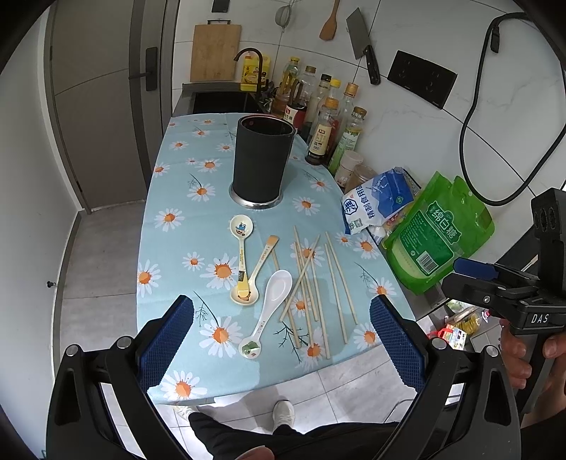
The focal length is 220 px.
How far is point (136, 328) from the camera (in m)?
0.948
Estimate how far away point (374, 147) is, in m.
0.491
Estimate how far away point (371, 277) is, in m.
0.391
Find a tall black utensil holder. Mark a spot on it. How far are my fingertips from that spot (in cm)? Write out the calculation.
Where the fingertips would meet: pixel (283, 293), depth ≈ 13.1 cm
Tall black utensil holder: pixel (264, 138), depth ≈ 33.1 cm
Ahead = object depth - fingertip depth = 33.1 - 13.1 = 20.0 cm
Right of the fingertips ≈ -3.2 cm
Down from the fingertips ≈ -19.6 cm
Straight-line distance = sqrt(ahead^2 + right^2 + down^2) = sqrt(20.0^2 + (-3.2)^2 + (-19.6)^2) = 28.2 cm
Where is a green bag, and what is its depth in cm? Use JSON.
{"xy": [446, 224], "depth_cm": 30.7}
